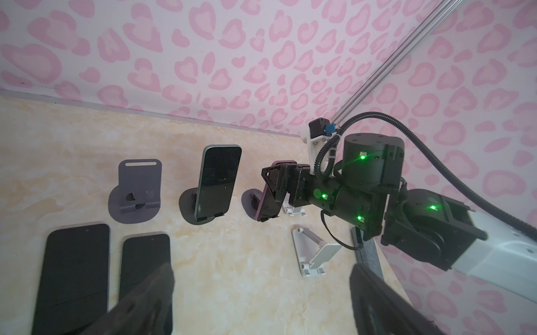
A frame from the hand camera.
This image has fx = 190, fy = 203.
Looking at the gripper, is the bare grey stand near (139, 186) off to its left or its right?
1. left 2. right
1. left
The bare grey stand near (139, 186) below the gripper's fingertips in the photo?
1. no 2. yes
1. no
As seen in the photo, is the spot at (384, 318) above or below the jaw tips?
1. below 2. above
1. below
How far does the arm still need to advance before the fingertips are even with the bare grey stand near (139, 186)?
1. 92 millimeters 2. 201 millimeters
2. 201 millimeters
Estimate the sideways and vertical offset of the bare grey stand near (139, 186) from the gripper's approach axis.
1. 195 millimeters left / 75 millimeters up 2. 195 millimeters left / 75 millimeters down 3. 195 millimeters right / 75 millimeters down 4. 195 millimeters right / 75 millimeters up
2. 195 millimeters left / 75 millimeters down
